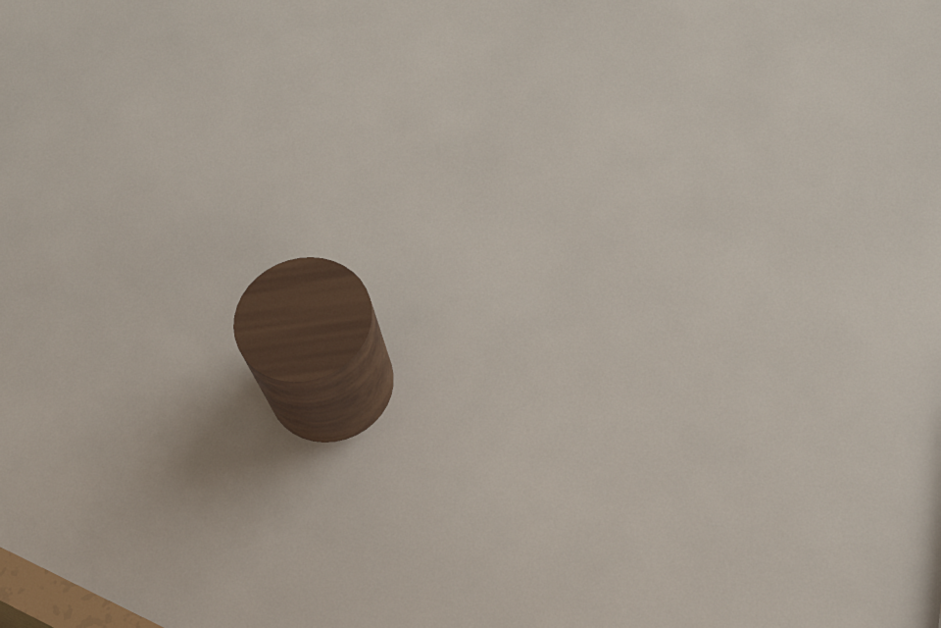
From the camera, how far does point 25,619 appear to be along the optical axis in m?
0.214

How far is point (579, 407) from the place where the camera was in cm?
38.9

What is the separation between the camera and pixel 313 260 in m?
0.370

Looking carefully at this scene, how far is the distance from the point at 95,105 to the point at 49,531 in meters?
0.157

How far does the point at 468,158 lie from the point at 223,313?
0.316 ft

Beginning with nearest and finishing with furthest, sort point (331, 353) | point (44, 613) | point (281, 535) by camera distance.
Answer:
point (44, 613), point (331, 353), point (281, 535)

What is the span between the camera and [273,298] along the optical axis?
1.197 ft

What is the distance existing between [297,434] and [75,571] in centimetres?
7.5

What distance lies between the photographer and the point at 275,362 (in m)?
0.355

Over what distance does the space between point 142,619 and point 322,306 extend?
17.4 cm

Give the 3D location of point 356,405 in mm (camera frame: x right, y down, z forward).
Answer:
(-33, 27, 376)

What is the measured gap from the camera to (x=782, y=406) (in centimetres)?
38.4

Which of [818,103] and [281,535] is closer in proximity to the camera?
[281,535]

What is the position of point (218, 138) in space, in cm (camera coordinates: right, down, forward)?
(-8.8, -6.1, 44.7)

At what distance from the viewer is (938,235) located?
0.406m

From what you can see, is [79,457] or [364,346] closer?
[364,346]

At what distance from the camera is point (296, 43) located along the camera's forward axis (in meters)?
0.464
